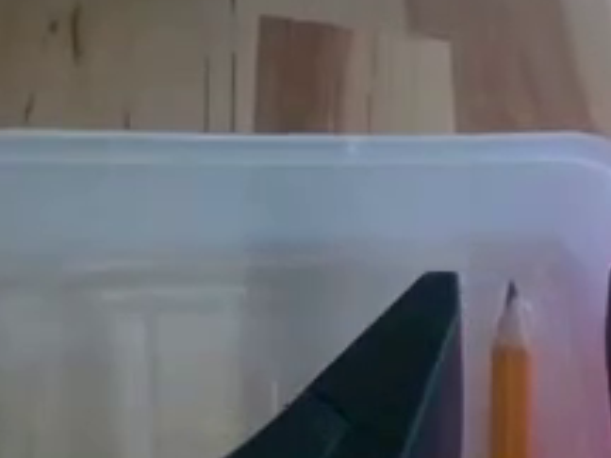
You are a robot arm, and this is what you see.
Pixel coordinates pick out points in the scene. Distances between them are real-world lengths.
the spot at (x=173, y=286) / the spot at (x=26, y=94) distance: 48 millimeters.
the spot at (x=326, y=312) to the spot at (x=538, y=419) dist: 44 millimeters.
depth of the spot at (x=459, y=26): 210 millimeters.
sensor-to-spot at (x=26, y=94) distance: 184 millimeters.
